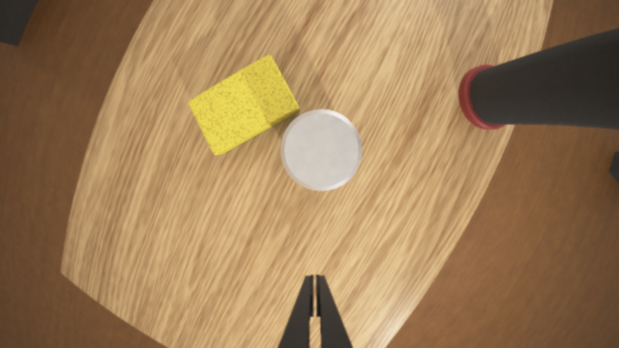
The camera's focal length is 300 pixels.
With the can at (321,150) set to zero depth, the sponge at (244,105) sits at 6.4 cm.
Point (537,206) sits 106.1 cm from the camera.
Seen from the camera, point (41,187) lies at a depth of 105.5 cm.
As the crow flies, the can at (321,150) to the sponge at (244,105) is 12.0 cm.
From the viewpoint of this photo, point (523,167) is 104.1 cm away.
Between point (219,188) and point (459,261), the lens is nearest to point (219,188).
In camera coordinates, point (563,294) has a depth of 112.0 cm.
